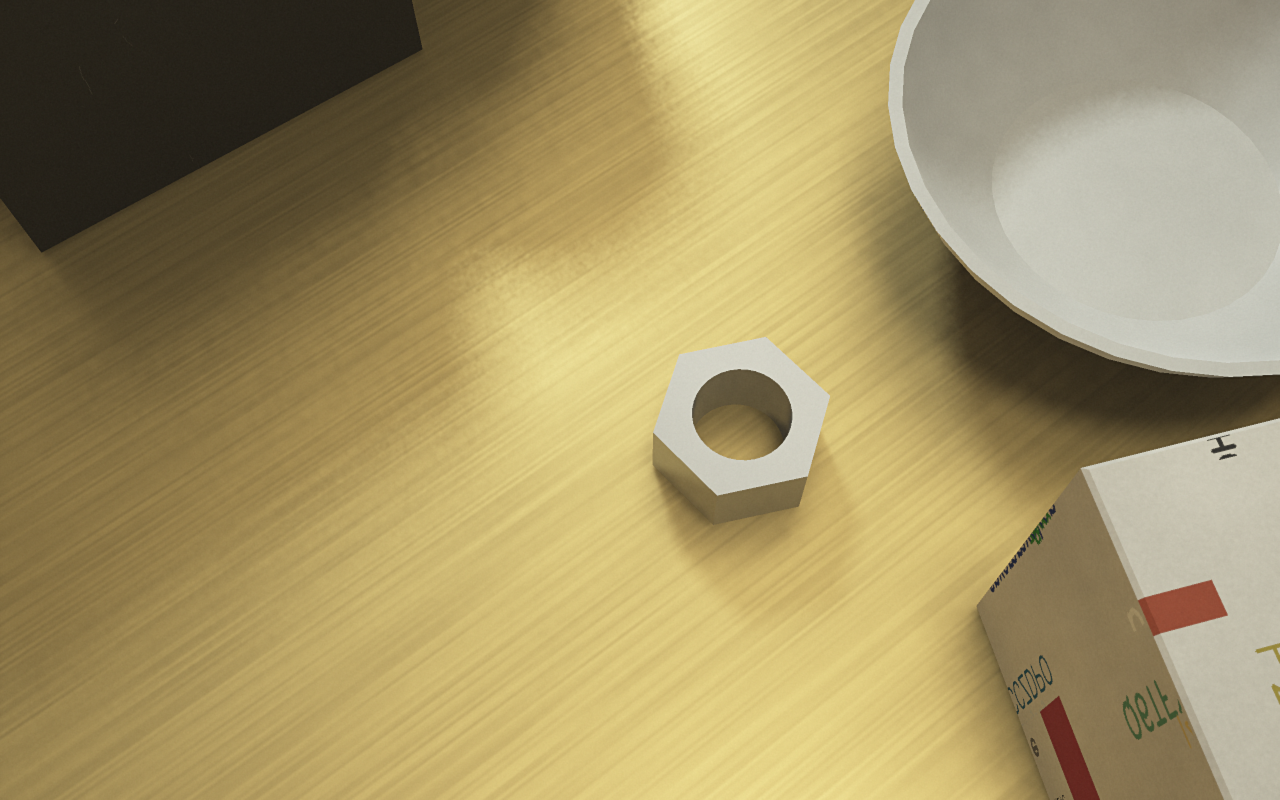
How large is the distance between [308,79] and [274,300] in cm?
5.5

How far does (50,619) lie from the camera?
274mm

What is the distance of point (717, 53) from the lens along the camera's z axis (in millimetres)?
336

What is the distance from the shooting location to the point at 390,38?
12.82 inches

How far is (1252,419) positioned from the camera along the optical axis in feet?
0.961

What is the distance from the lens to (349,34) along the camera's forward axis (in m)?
0.316

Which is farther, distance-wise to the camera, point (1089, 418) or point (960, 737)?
point (1089, 418)

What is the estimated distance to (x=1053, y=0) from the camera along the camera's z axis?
32.1 cm

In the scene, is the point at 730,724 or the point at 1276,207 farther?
the point at 1276,207

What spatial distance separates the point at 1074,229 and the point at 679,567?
0.120 m

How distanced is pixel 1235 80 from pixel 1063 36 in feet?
0.136

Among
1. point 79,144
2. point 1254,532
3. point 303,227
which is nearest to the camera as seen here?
point 1254,532

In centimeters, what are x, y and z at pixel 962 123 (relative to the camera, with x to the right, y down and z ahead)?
(7.4, -6.4, 31.3)

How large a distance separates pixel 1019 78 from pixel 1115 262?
0.051m

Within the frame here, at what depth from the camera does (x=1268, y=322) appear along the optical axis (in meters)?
0.291

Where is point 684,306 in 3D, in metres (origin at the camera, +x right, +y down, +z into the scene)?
(0.010, -0.021, 0.305)

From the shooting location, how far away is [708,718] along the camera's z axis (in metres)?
0.266
